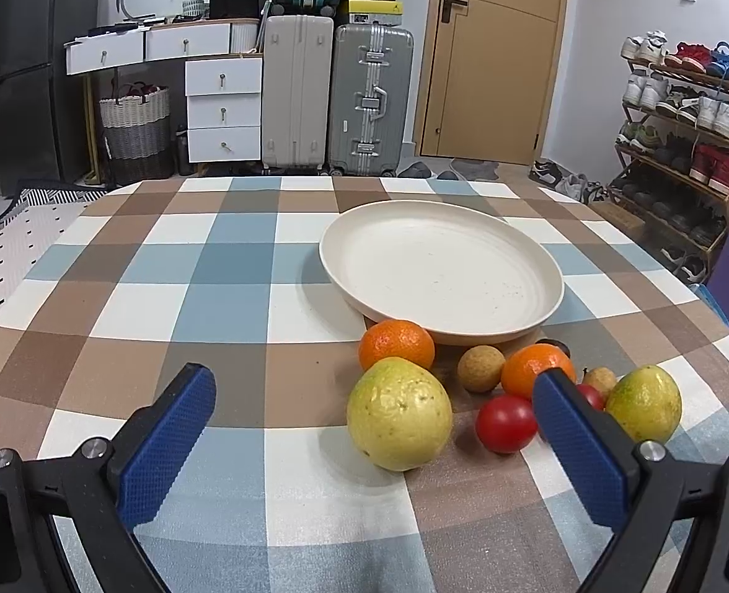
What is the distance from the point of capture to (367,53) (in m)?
1.42

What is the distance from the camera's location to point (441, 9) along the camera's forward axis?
177.3 cm

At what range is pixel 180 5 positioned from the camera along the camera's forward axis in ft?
4.68

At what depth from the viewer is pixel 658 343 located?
0.27m

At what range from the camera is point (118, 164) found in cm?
157.9

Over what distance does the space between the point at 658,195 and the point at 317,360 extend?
1.88m

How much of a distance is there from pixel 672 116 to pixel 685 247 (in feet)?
1.89

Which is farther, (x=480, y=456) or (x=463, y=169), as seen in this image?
(x=463, y=169)

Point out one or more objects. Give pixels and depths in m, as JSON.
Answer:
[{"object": "cream plate", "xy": [439, 265], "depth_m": 0.341}, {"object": "small brown fruit", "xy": [479, 369], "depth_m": 0.222}, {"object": "red tomato", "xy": [504, 423], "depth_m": 0.179}, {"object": "checked cloth", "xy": [235, 271], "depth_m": 0.324}]

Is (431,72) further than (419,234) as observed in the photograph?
Yes

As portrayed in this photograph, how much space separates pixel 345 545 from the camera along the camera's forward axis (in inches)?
6.03

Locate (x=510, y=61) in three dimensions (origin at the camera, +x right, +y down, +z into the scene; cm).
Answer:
(95.8, -151.6, 201.2)

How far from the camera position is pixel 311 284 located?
0.32 metres

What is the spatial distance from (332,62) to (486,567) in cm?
176.3

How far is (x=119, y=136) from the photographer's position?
4.859 feet

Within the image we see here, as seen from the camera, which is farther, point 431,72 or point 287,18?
point 431,72

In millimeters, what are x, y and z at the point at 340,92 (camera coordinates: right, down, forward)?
(-111, -898, 1519)

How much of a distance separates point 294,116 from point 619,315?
1633mm
